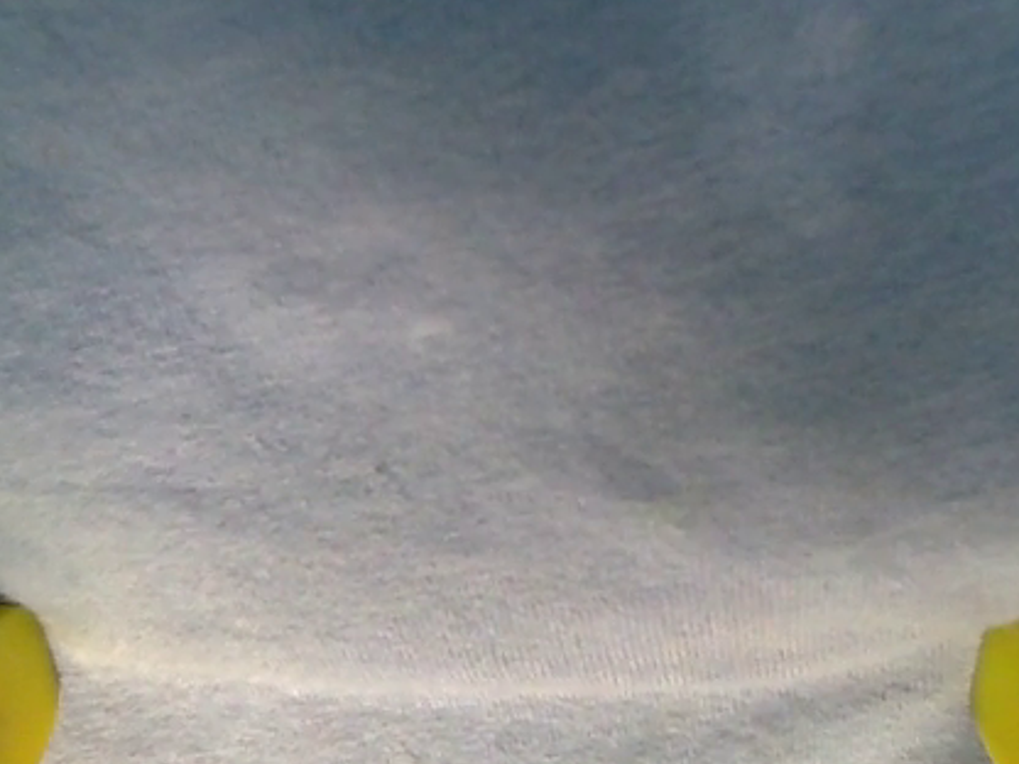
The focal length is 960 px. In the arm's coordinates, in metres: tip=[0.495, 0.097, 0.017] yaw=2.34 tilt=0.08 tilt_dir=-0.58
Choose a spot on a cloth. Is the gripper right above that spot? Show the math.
Cloth: pixel (535, 236)
Spot straight below the gripper: (518, 646)
Error right in the picture ≈ 0.002 m
Error up in the picture ≈ 0.044 m
Picture right, in the arm's axes = (cos(yaw), sin(yaw)) = (cos(2.34), sin(2.34)) = (-0.696, 0.718)
Picture up, in the arm's axes = (-sin(yaw), cos(yaw)) = (-0.718, -0.696)
Move = error right × picture right + error up × picture up = 0.002 × (-0.696, 0.718) + 0.044 × (-0.718, -0.696) = (-0.033, -0.029) m
New position = tip + move = (0.495, 0.097) + (-0.033, -0.029) = (0.462, 0.068) m
Distance to move = √((-0.033)² + (-0.029)²) = 0.044 m
Lined up (within 0.02 m)? 0.044 ≥ 0.02, so no
